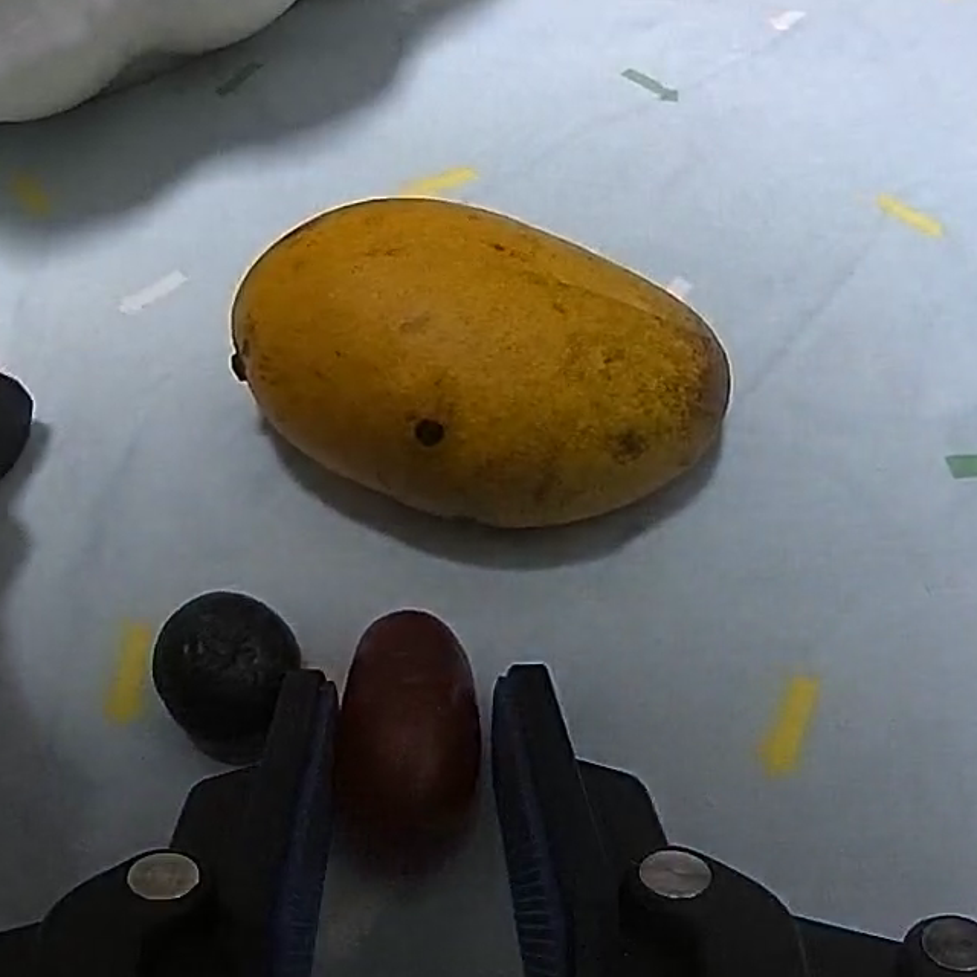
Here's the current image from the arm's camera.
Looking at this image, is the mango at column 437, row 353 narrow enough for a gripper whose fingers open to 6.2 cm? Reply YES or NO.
YES
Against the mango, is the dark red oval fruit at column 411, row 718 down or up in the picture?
down
